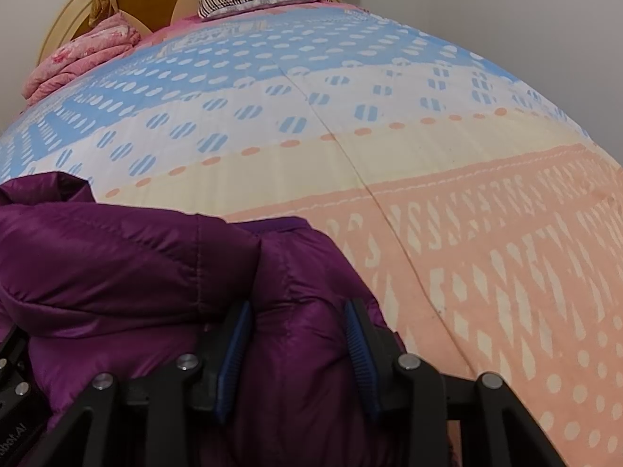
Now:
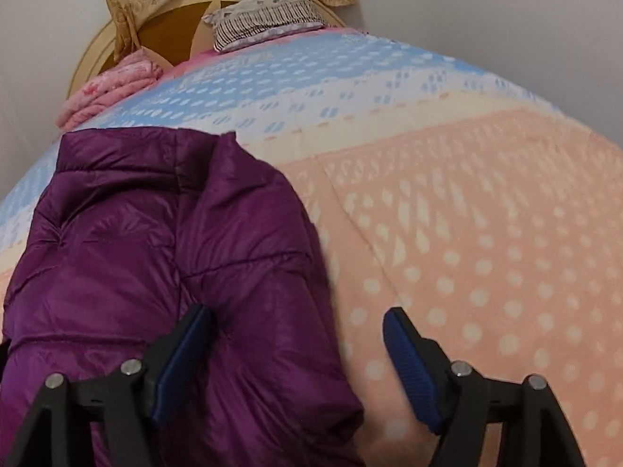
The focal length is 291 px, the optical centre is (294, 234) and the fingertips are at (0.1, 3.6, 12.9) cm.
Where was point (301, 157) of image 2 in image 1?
[346, 186]
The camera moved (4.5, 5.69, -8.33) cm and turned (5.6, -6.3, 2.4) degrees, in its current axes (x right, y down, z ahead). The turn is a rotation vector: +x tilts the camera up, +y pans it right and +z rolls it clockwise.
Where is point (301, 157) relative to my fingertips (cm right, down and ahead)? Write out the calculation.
In image 1: (346, 186)
Lens distortion: small
Without the rotation = (346, 186) rotated by (-5.6, 6.3, -2.4) degrees = (377, 211)
Disparity in x = 377 - 301 = 76 px
Pixels from centre = 377 - 294 = 83 px
Depth = (focal length * move right - pixels from centre * move ahead) / disparity = (291 * 4.5 - 83 * (-8.33)) / 76 = (1309.5 - (-691.39)) / 76 = 2000.89 / 76 = 26.3 cm
Right of the camera ≈ 0.7 cm
Down from the camera ≈ -7.1 cm
Offset = (right, down, depth) - fingertips = (0.7, -7.1, 26.3) - (0.1, 3.6, 12.9) = (0.6, -10.7, 13.4) cm
Between the fingers? no
